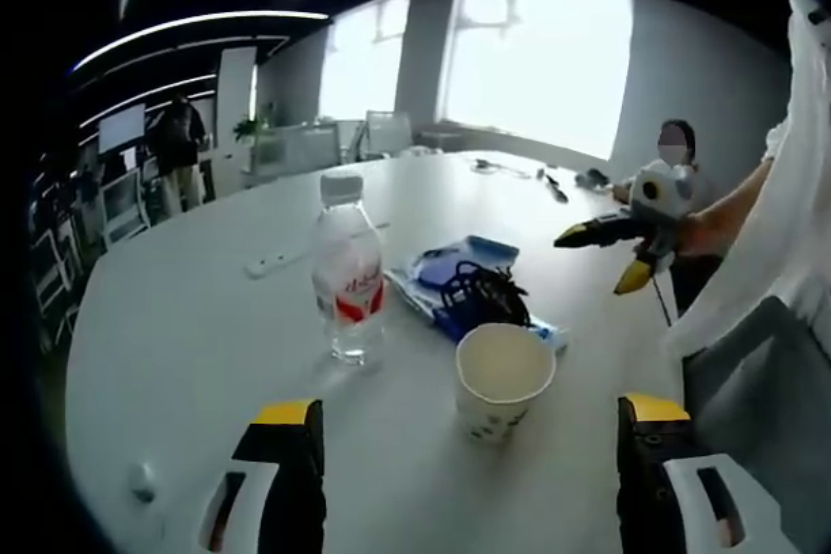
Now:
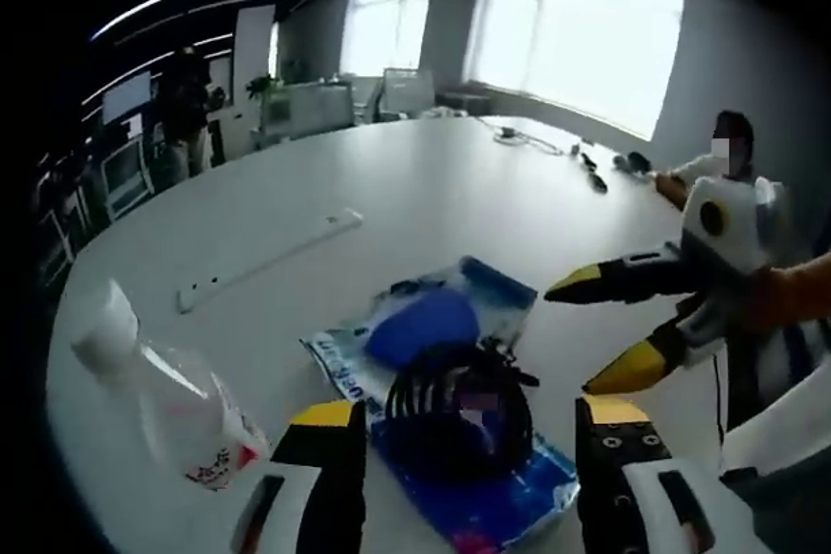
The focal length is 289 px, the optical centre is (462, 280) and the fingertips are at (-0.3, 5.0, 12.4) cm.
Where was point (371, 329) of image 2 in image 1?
[418, 271]
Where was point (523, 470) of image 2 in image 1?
[530, 327]
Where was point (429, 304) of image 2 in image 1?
[451, 259]
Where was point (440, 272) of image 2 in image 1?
[454, 244]
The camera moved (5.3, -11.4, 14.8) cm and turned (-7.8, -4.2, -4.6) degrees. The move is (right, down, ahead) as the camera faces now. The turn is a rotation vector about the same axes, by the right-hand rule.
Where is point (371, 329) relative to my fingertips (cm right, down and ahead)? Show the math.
In image 1: (418, 271)
Lens distortion: small
With the camera's turn undone = (418, 271) rotated by (7.8, 4.2, 4.6) degrees = (441, 229)
Parallax in y = 229 − 329 = -100 px
Pixels from centre = 229 − 280 = -51 px
Depth = (focal length × move down − pixels from centre × move ahead) ÷ parallax = (289 × (-11.4) − (-51) × 14.8) ÷ (-100) = (-3294.6 − (-754.8)) ÷ (-100) = -2539.8 ÷ (-100) = 25.4 cm
Right of the camera ≈ -8.3 cm
Down from the camera ≈ 4.5 cm
Offset = (right, down, depth) − fingertips = (-8.3, 4.5, 25.4) − (-0.3, 5.0, 12.4) = (-8.0, -0.5, 13.0) cm
Between the fingers? no
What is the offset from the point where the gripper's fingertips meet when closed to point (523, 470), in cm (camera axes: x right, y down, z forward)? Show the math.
In image 1: (530, 327)
Lens distortion: too large to triangulate
Depth ≈ 16.9 cm
Right of the camera ≈ 4.3 cm
Down from the camera ≈ 13.4 cm
Offset = (right, down, depth) − fingertips = (4.3, 13.4, 16.9) − (-0.3, 5.0, 12.4) = (4.6, 8.4, 4.5) cm
Between the fingers? no
